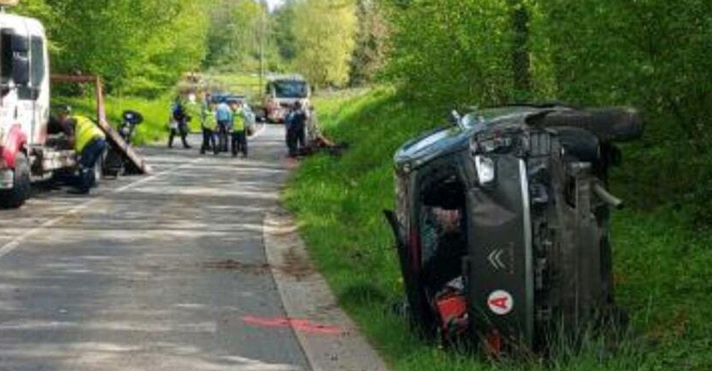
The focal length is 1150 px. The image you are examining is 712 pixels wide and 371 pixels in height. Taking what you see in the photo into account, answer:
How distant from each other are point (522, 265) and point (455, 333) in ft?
2.82

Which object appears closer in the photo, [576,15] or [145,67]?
[576,15]

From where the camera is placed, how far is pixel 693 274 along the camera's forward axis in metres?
8.83

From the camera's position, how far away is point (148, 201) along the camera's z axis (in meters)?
19.9

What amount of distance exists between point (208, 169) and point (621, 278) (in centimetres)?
2105

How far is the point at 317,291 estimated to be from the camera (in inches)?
437

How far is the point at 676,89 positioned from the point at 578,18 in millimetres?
1460

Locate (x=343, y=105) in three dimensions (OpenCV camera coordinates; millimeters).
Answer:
(-683, -4236, 60735)

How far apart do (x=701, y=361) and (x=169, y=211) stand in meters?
12.8

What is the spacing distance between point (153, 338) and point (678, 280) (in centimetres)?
395

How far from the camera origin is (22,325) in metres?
8.77

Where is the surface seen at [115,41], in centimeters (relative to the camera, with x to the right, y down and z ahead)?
(-844, -507, 4058)

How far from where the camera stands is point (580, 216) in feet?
23.2

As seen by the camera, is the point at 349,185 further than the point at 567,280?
Yes

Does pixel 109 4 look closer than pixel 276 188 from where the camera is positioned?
No

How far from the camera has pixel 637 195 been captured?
12.3 meters

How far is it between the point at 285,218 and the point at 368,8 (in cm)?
2708

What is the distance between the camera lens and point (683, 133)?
11.3 meters

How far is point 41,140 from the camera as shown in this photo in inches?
791

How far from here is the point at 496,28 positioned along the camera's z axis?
16603mm

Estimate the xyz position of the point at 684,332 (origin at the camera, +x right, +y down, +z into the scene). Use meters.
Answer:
(2.08, 0.93, 7.27)

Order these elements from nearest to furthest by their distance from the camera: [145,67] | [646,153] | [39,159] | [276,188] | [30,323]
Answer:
[30,323] < [646,153] < [39,159] < [276,188] < [145,67]

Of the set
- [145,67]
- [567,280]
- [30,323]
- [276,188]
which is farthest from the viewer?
[145,67]
